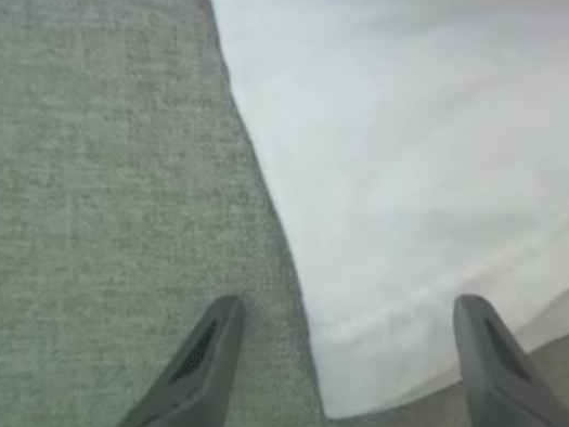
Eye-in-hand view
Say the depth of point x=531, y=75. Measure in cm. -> 12.6 cm.
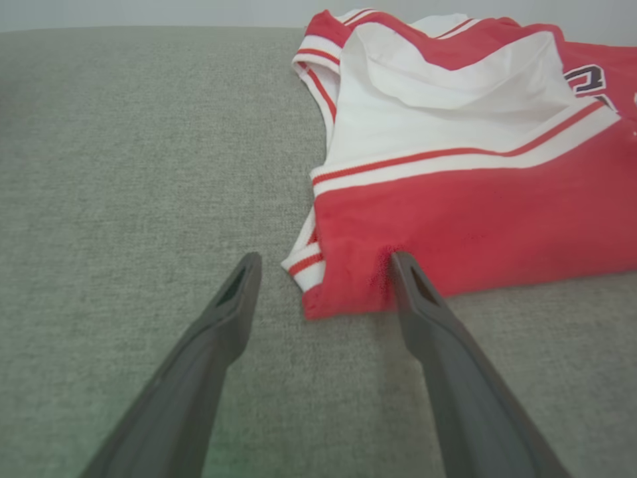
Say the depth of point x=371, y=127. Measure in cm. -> 15.5 cm.
